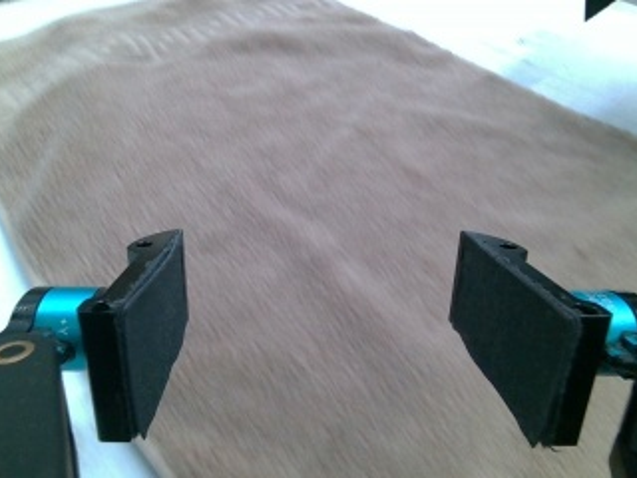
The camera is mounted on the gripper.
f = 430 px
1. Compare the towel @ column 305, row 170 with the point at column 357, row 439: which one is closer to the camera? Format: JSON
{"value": "point at column 357, row 439"}
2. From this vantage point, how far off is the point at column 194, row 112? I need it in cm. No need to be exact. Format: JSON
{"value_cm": 28}
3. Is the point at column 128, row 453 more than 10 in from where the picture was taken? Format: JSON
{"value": false}
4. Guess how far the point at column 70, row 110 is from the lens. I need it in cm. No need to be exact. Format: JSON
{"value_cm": 27}
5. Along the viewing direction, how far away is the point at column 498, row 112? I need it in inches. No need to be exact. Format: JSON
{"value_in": 13}
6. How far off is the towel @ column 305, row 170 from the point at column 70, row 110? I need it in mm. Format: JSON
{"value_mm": 160}
